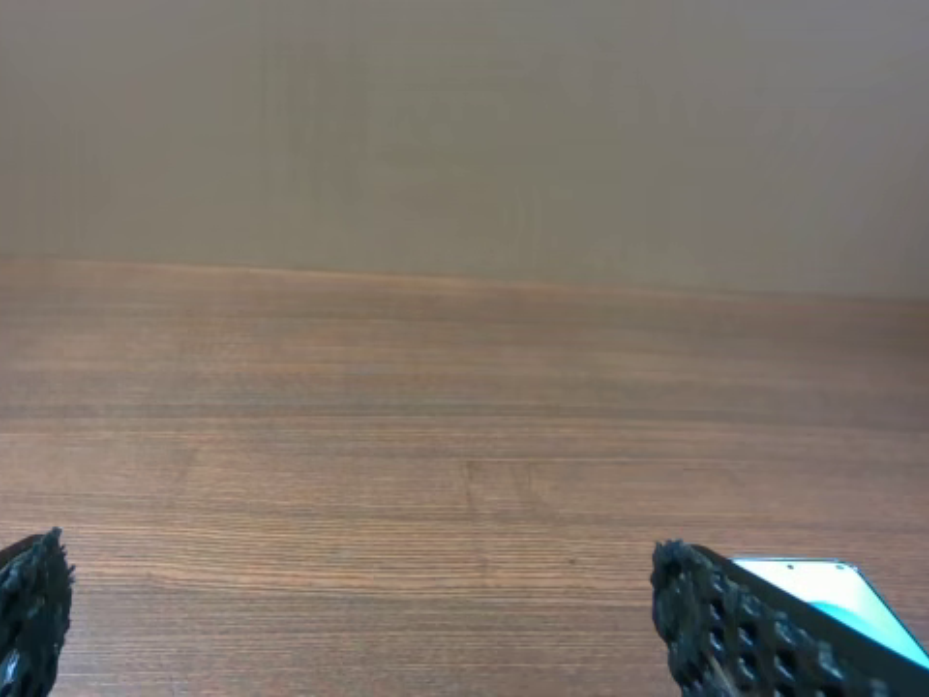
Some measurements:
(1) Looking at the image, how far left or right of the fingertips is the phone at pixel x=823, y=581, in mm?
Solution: Roughly 224 mm right.
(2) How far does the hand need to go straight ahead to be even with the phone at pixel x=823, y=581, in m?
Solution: That'd be 0.158 m.
